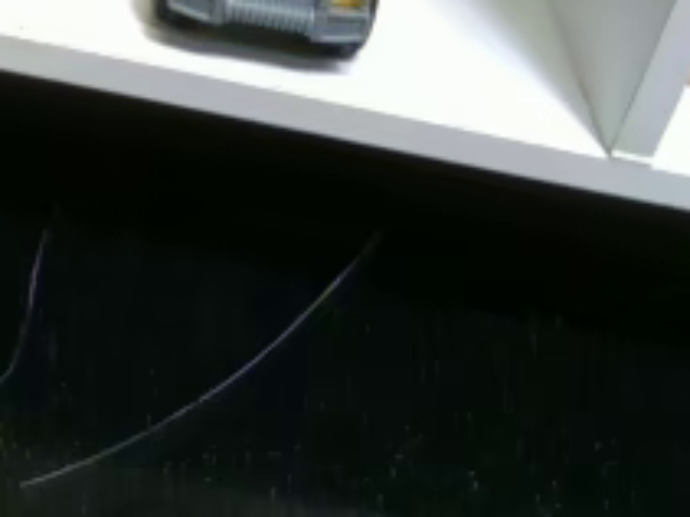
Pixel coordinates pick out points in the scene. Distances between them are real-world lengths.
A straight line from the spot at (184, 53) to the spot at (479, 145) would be 9cm long.
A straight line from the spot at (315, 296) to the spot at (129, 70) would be 12cm long.
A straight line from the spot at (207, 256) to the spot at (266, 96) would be 10cm long.
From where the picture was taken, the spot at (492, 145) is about 31cm away.
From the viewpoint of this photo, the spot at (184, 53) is 30cm away.
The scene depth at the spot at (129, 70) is 29cm.
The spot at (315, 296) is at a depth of 38cm.
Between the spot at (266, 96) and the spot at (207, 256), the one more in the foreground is the spot at (266, 96).
